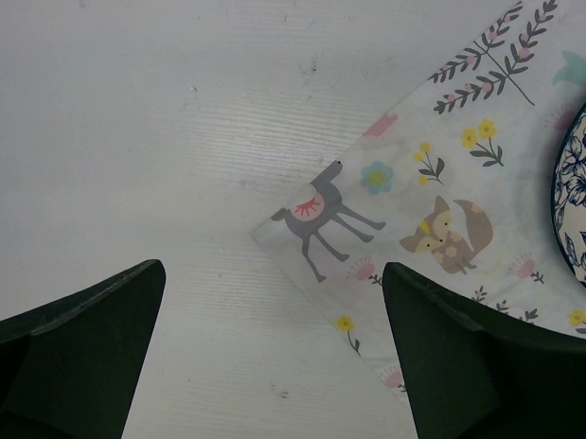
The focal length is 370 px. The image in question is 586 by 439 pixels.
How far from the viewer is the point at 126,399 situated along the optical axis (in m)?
0.115

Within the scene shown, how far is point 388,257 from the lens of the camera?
0.989ft

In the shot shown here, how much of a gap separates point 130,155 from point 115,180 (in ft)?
0.080

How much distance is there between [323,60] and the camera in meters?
0.287

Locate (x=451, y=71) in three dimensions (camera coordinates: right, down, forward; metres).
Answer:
(0.120, -0.113, 0.284)

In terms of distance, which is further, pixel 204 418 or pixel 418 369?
pixel 204 418

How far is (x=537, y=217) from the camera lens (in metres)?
0.292

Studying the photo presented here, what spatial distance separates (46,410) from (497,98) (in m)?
0.323

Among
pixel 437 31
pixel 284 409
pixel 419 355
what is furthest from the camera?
pixel 284 409

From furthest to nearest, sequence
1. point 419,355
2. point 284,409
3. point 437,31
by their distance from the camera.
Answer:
point 284,409, point 437,31, point 419,355

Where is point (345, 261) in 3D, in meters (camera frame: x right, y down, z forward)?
(0.043, 0.035, 0.304)

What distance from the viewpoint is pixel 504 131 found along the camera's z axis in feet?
0.939

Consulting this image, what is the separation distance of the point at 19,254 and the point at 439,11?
0.397 meters

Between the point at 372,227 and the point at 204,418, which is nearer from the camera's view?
the point at 372,227

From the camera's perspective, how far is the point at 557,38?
0.910 ft

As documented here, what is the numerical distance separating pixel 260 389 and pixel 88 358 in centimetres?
25.5

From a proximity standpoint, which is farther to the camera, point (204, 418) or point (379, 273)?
point (204, 418)

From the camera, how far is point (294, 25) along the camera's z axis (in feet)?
0.936

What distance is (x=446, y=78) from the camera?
284mm

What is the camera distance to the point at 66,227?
0.310 meters

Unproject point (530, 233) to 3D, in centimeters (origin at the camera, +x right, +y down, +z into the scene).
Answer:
(18.9, 1.1, 29.4)

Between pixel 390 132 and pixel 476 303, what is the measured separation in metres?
0.216

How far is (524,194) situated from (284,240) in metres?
0.193
